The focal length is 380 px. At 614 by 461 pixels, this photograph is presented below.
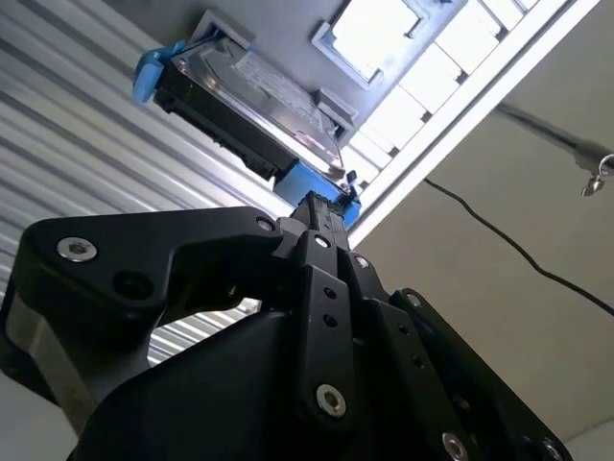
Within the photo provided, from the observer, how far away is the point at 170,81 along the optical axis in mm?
158

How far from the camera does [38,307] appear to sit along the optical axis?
0.065 metres

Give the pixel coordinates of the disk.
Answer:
(246,101)

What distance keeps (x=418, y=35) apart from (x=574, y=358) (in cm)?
198.7

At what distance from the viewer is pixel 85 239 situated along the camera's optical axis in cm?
7.1

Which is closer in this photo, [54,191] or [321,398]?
[321,398]

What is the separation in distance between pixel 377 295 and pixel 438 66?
25.9 cm

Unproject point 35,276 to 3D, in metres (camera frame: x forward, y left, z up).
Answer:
(0.063, 0.046, -0.007)

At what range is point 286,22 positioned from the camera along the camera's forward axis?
0.898 feet

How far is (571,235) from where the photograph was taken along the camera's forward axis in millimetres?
1351

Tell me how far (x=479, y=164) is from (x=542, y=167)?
0.687 feet

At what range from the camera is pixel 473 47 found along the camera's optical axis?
0.958 feet

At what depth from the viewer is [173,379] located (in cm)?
6.0

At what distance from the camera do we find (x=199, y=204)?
362 mm

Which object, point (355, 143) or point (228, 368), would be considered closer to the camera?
point (228, 368)

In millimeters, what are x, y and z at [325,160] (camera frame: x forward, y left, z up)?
(186, -9, 36)

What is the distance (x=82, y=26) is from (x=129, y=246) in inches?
11.40

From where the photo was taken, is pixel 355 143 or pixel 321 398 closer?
pixel 321 398
